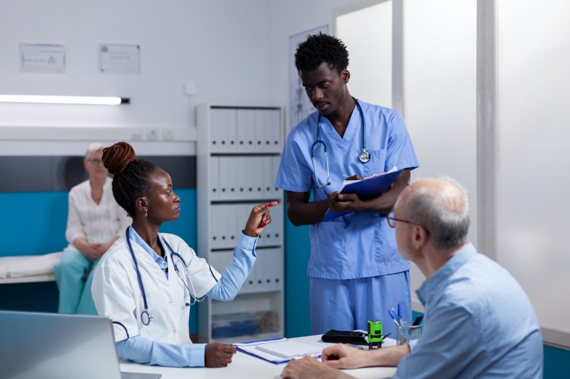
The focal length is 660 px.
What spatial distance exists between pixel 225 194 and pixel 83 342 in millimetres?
3140

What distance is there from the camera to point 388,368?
1665 millimetres

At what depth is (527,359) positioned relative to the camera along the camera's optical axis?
4.31ft

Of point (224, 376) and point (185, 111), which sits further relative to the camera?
point (185, 111)

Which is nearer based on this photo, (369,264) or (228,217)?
(369,264)

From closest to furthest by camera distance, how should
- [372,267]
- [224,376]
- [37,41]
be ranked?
[224,376]
[372,267]
[37,41]

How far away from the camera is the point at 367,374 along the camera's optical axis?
5.33 feet

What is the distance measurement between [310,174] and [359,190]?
12.3 inches

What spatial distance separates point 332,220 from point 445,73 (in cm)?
111

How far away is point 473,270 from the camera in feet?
4.45

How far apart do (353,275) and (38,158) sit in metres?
2.67

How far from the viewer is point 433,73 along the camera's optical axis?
3.13 meters

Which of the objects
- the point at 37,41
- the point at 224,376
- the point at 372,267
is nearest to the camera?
the point at 224,376

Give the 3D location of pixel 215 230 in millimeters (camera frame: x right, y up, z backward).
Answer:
(-460, -275, -4348)

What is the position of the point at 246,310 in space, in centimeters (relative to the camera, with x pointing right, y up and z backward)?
(-27, -86, -465)

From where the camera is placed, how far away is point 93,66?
4336 mm

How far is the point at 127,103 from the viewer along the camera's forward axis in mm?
4430

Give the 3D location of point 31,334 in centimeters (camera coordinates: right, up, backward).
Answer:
(-48, -28, -125)

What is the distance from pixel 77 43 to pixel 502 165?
2897 millimetres

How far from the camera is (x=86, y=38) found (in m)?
4.32

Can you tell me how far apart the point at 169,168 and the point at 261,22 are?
4.15 ft

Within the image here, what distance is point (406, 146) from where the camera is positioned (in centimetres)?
242
